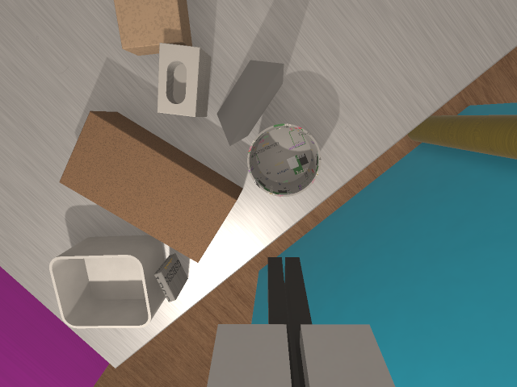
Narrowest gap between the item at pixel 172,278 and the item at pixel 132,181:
3.9 cm
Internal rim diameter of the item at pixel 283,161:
7.8 cm
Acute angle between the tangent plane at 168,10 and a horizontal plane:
0°
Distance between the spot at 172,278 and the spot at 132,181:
14.1 cm
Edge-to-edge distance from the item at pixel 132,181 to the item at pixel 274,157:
2.8 cm
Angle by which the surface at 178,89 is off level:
0°
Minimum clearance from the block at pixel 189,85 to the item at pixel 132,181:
3.8 cm
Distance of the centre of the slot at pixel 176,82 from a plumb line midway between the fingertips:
14.3 cm
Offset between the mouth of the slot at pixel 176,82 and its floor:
2.2 cm
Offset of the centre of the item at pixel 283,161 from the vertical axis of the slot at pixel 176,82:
14.4 cm
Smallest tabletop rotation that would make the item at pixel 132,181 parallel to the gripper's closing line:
32°
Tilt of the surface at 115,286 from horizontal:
0°
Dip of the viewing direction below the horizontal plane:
75°
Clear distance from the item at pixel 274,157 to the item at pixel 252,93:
1.1 cm
